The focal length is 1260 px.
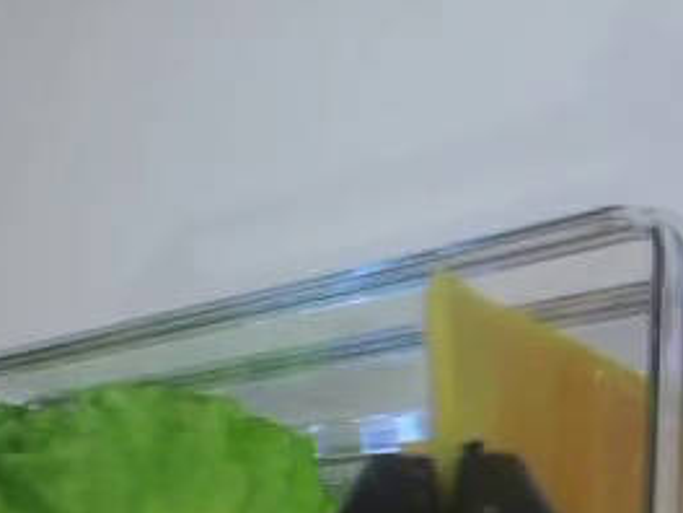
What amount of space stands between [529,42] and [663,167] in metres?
0.056

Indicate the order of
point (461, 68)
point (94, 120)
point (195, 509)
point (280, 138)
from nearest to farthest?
1. point (195, 509)
2. point (461, 68)
3. point (280, 138)
4. point (94, 120)

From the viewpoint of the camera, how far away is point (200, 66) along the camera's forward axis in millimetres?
397

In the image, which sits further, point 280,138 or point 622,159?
point 280,138

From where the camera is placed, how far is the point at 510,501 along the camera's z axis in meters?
0.104

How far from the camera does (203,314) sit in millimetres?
228

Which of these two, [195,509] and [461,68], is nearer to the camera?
[195,509]

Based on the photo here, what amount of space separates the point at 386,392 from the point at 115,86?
0.230 metres

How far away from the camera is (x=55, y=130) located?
45.3cm

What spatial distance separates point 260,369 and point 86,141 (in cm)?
21.6

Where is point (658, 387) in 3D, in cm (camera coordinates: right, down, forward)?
(3.7, 1.5, 14.6)

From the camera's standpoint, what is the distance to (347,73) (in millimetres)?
341

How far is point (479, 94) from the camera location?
0.300 meters

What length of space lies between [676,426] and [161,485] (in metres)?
0.145

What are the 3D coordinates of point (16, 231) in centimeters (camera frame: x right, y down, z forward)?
(-11.1, -0.8, 44.8)

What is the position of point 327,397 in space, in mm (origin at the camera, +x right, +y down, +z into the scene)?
(-3, 27, 242)

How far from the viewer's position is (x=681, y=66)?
0.258 meters

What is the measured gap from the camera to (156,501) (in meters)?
0.266

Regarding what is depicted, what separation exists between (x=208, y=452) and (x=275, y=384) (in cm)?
2.6

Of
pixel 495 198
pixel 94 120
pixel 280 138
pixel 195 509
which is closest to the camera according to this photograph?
pixel 195 509

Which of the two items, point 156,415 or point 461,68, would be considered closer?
point 156,415

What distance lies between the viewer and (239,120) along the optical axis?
372 millimetres

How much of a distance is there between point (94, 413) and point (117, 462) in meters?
0.011
